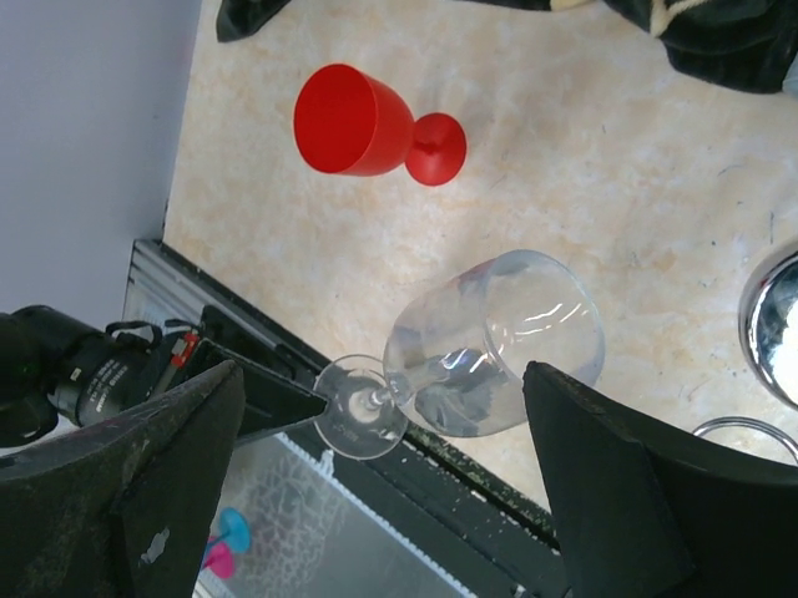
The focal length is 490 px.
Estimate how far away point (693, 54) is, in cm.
37.0
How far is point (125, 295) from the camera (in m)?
0.877
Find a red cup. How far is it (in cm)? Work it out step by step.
Pixel: (355, 130)
Opposite edges: (358, 175), (398, 95)
Size in pixels = √((398 − 358)² + (175 − 95)²) = 89 px
Actual size ≈ 7.2 cm
Distance from the camera = focal length × actual size ÷ size in pixels = 490 × 7.2 ÷ 89 = 39.6 cm
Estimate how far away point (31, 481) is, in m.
0.062
